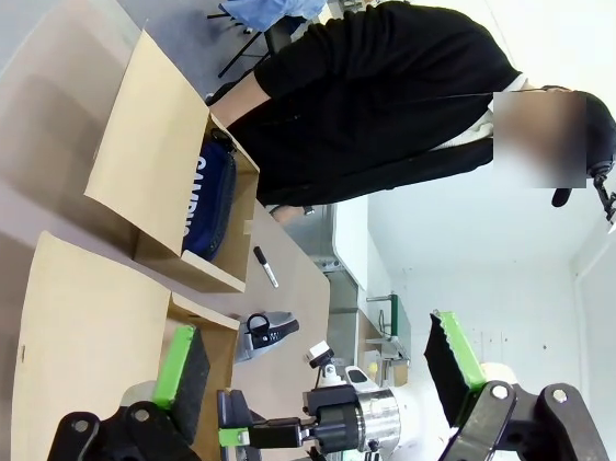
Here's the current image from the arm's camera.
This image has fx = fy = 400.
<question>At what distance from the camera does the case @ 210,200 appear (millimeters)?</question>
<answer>The camera is 615mm from the case @ 210,200.</answer>
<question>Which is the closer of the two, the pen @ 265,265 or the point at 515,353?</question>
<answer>the pen @ 265,265</answer>
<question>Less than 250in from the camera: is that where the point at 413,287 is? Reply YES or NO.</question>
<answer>YES</answer>
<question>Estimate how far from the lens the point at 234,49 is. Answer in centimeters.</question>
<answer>I'd estimate 266cm.</answer>
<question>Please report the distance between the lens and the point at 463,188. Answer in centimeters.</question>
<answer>About 299cm from the camera.</answer>
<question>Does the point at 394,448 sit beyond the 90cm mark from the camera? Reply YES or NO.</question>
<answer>NO</answer>
